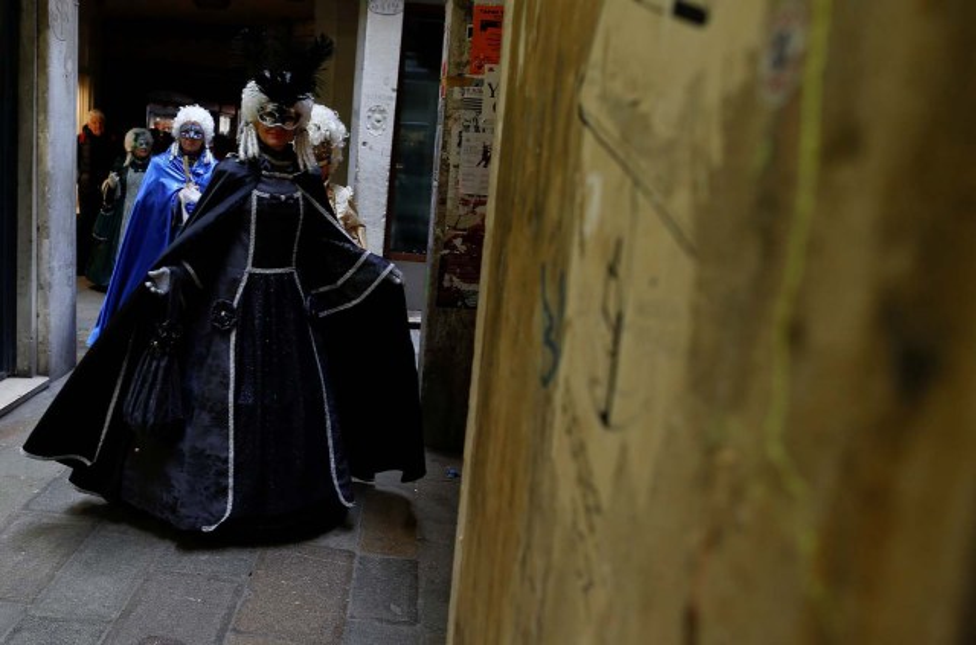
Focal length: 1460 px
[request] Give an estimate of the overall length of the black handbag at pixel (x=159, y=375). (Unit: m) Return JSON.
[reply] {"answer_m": 0.56}
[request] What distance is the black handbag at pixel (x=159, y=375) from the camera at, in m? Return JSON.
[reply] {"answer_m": 4.73}
